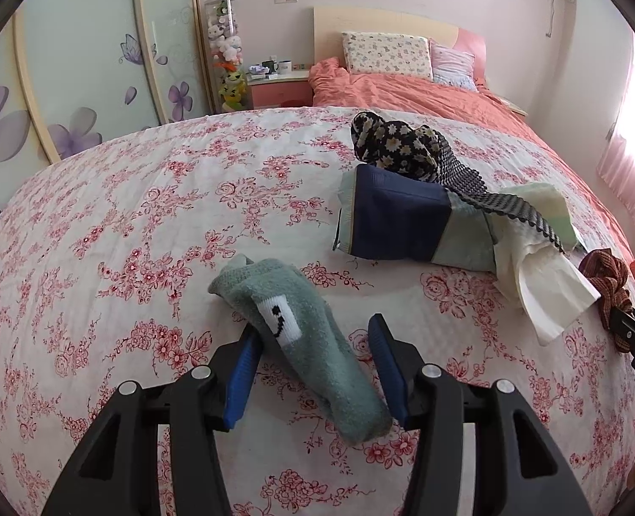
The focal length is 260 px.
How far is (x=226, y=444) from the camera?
90 millimetres

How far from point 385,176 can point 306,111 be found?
0.794 feet

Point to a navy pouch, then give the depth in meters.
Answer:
(402,219), 0.132 meters

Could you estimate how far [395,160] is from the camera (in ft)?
0.544

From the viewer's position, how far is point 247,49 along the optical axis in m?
1.516

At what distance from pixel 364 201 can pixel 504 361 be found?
12.0cm

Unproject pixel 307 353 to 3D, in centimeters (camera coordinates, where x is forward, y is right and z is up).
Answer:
(9.1, -0.4, -3.5)

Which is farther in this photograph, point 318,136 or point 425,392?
point 318,136

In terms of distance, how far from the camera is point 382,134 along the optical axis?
161 mm

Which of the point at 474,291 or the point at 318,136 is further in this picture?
the point at 318,136

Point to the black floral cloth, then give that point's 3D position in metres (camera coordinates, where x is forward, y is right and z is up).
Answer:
(390, 144), at (0.160, 0.049, 0.076)

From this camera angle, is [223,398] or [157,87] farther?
[157,87]

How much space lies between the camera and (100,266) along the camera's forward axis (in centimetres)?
15.0

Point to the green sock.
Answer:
(309,337)

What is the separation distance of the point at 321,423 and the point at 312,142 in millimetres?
242

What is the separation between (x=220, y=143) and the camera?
0.846 ft

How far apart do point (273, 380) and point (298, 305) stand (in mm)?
44

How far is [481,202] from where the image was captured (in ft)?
0.417

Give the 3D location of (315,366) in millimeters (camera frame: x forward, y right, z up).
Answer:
(90, -1, -40)

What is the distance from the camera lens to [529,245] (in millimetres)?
99
